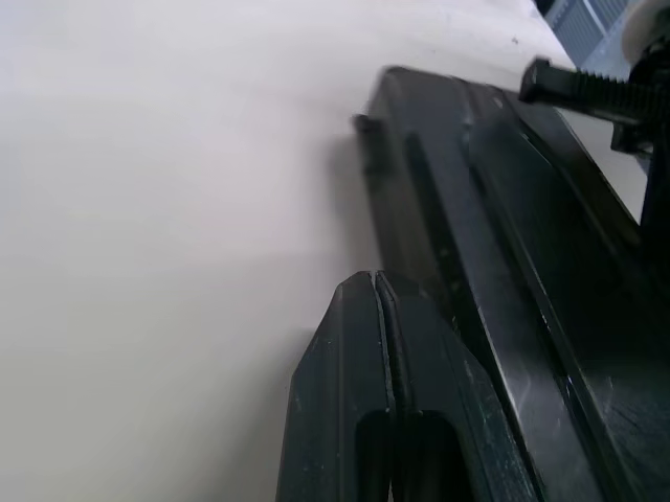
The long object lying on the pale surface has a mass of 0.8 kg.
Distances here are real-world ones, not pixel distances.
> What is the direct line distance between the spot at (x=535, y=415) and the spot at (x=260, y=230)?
77mm
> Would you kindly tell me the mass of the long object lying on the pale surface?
The long object has a mass of 0.8 kg.
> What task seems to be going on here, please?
A gripper seems to be positioned next to a long object on a table, perhaps to handle it or something on it.
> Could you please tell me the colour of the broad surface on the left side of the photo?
White or pale grey
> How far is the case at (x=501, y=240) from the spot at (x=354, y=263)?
40mm
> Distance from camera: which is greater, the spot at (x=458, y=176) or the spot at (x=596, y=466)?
The spot at (x=458, y=176)
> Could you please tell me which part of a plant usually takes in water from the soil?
The roots usually take in water from the soil.
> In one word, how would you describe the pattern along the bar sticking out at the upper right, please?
Ridged
